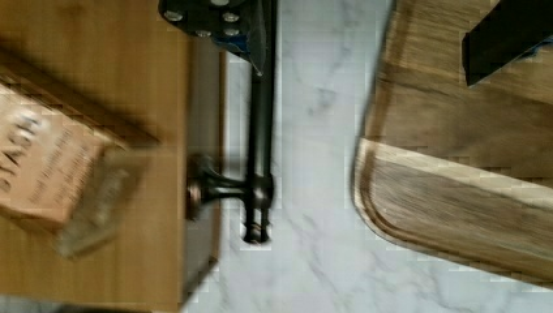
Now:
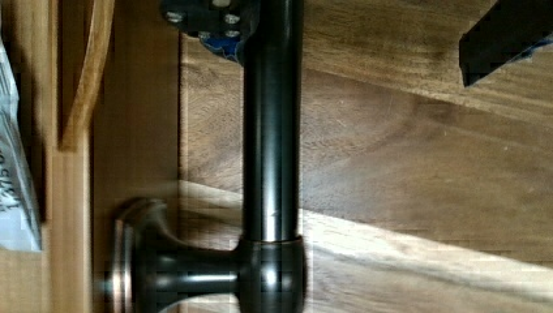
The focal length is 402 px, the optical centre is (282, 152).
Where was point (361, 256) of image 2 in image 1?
[539, 203]
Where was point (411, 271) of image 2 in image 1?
out of view
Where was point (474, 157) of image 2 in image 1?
out of view
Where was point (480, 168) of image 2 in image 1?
out of view
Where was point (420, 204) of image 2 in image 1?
out of view
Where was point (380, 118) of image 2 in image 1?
out of view
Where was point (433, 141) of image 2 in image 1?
out of view
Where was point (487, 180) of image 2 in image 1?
out of view
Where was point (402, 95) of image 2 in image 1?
out of view
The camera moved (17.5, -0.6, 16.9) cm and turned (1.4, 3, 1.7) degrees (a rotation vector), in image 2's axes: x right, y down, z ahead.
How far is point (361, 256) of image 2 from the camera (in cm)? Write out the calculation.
Match in image 1: (539, 203)
Lens distortion: small
Without the rotation = (539, 203) rotated by (-1.4, -3, -1.7) degrees = (513, 204)
Disparity in x = 513 - 361 = 152 px
Pixels from centre = 513 - 282 = 231 px
Depth = (focal length * move right - pixels from centre * move ahead) / disparity = (402 * 17.5 - 231 * 16.9) / 152 = (7035 - 3903.9) / 152 = 3131.1 / 152 = 20.6 cm
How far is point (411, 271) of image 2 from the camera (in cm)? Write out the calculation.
Match in image 1: out of view, so can't triangulate
Estimated depth ≈ 21.0 cm
